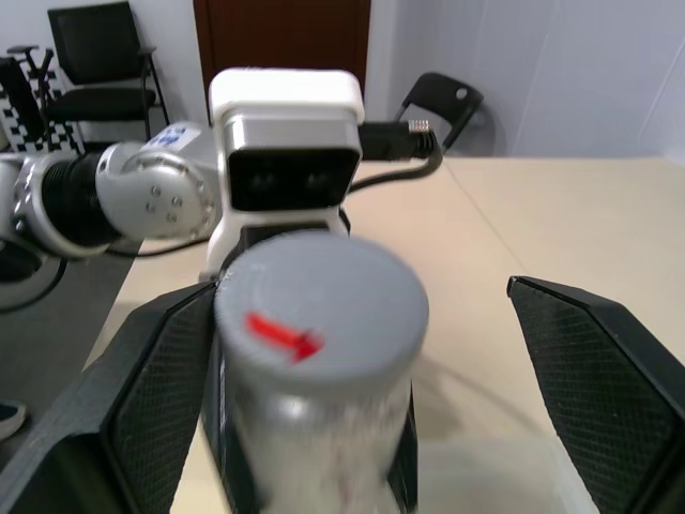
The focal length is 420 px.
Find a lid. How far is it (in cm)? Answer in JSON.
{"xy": [322, 313], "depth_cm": 8.0}
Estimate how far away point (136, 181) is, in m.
0.217
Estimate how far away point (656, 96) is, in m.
0.726
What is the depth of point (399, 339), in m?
0.077
